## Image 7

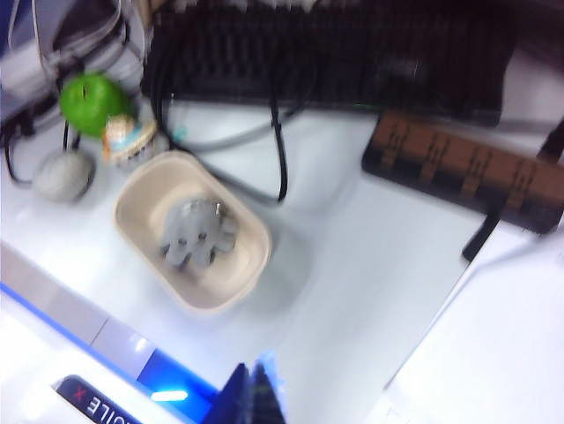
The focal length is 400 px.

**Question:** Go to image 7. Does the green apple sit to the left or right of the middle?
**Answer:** left

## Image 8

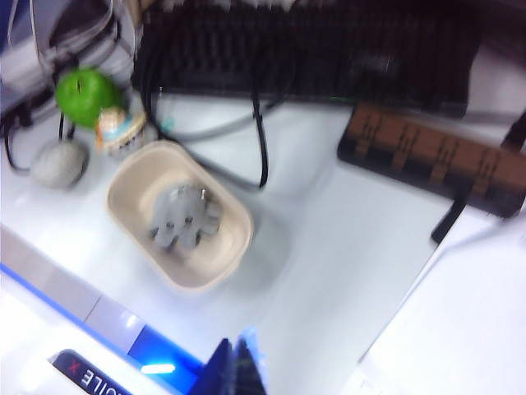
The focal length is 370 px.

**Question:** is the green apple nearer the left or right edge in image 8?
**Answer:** left

